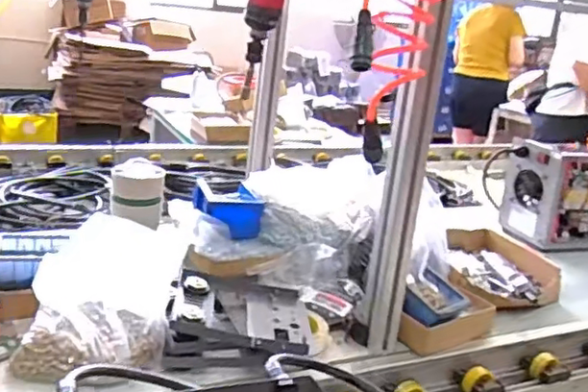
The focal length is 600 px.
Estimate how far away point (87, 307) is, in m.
0.718
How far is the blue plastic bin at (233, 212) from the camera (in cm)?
110.7
